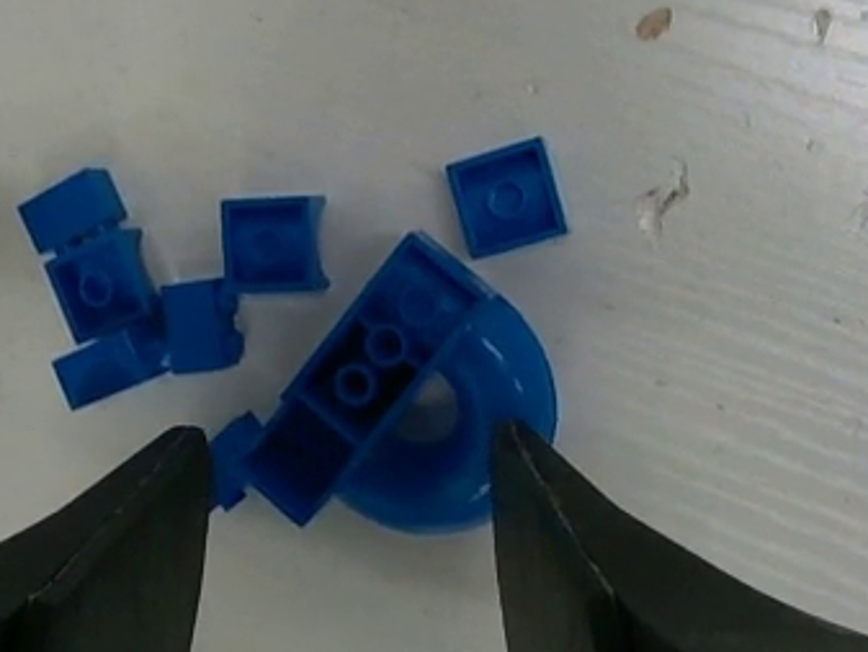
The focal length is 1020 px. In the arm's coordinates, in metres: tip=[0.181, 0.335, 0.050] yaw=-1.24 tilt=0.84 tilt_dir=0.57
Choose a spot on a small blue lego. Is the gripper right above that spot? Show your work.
Small blue lego: at (199, 307)
Going straight down, the gripper lands at: (364, 435)
Gap right in the image ≈ -0.033 m
Gap up in the image ≈ 0.019 m
Image right, in the arm's axes = (cos(yaw), sin(yaw)) = (cos(-1.24), sin(-1.24)) = (0.325, -0.946)
Image up, in the arm's axes = (-sin(yaw), cos(yaw)) = (0.946, 0.325)
Move = gap right · image right + gap up · image up = -0.033 · (0.325, -0.946) + 0.019 · (0.946, 0.325) = (0.007, 0.037) m
New position = tip + move = (0.181, 0.335) + (0.007, 0.037) = (0.188, 0.372) m
Length of the move = √(0.007² + 0.037²) = 0.038 m
Lined up (within 0.02 m)? 0.038 ≥ 0.02, so no
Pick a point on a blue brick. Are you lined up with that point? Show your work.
Blue brick: at (101, 282)
Going straight down, the gripper lands at: (364, 435)
Gap right in the image ≈ -0.050 m
Gap up in the image ≈ 0.024 m
Image right, in the arm's axes = (cos(yaw), sin(yaw)) = (cos(-1.24), sin(-1.24)) = (0.325, -0.946)
Image up, in the arm's axes = (-sin(yaw), cos(yaw)) = (0.946, 0.325)
Move = gap right · image right + gap up · image up = -0.050 · (0.325, -0.946) + 0.024 · (0.946, 0.325) = (0.006, 0.055) m
New position = tip + move = (0.181, 0.335) + (0.006, 0.055) = (0.187, 0.390) m
Length of the move = √(0.006² + 0.055²) = 0.055 m
Lined up (within 0.02 m)? 0.055 ≥ 0.02, so no
